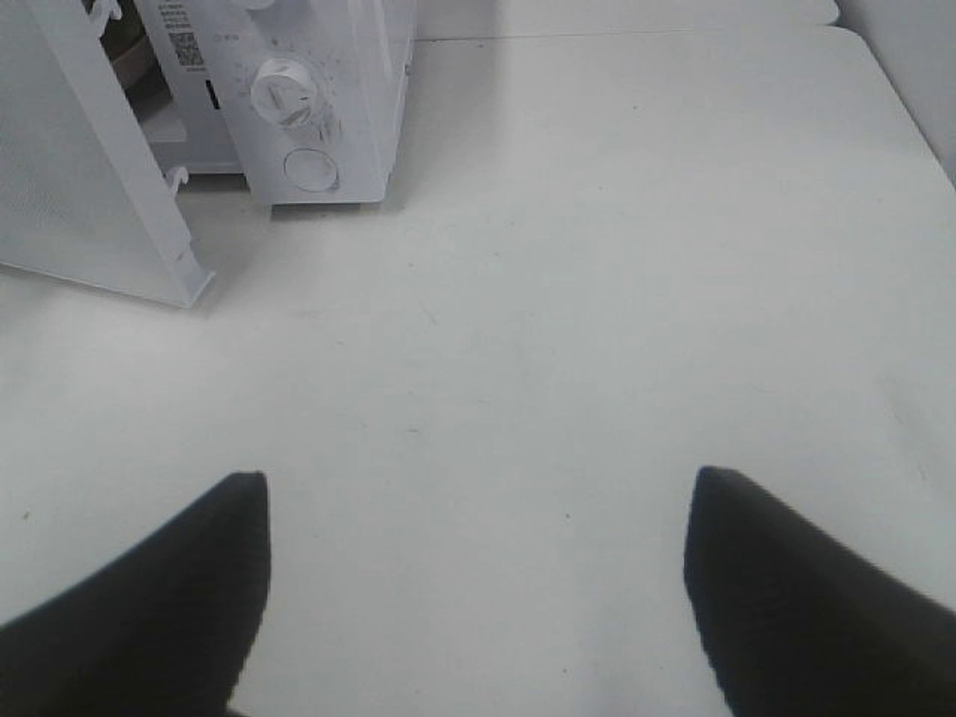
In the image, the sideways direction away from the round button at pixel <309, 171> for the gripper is right.
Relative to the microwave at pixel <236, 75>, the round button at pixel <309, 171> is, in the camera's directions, 31 mm right, 45 mm down and 53 mm forward.
